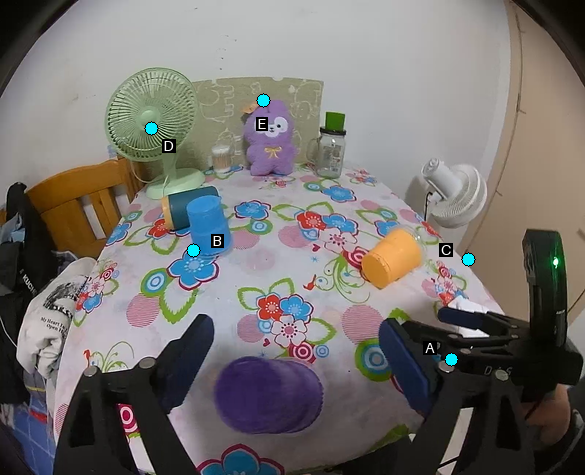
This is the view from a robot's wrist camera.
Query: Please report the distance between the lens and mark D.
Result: 33.8 centimetres.
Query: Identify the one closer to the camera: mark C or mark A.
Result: Mark A.
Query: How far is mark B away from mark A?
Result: 36.7 centimetres.
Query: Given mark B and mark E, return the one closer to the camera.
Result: Mark B.
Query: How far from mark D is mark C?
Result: 162.3 centimetres.
